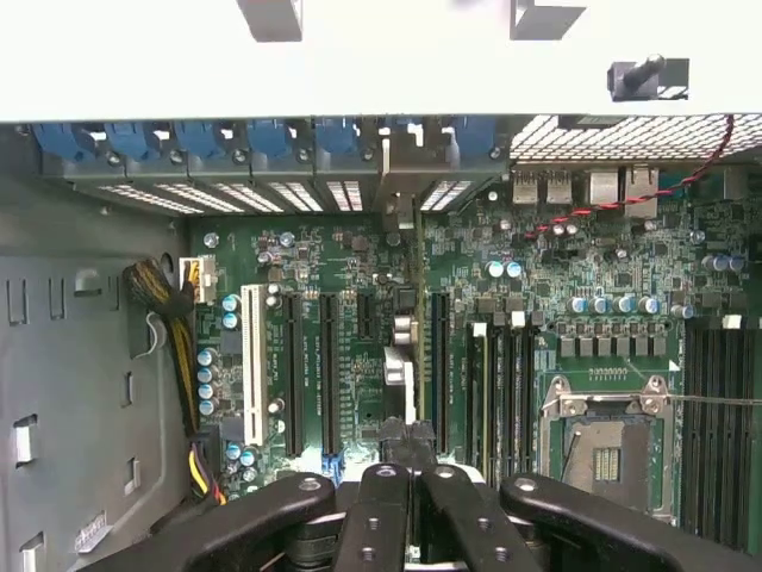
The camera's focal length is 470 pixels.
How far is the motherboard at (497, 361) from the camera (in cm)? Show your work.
Actual size ≈ 31.0 cm
Endpoints: (198, 361), (753, 361)
Apparent size = 753 - 198 = 555 px
Depth = focal length × actual size / apparent size = 470 × 31.0 / 555 = 26.3 cm
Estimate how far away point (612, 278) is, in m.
0.261
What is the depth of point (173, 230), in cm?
24.7
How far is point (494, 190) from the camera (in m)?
0.251
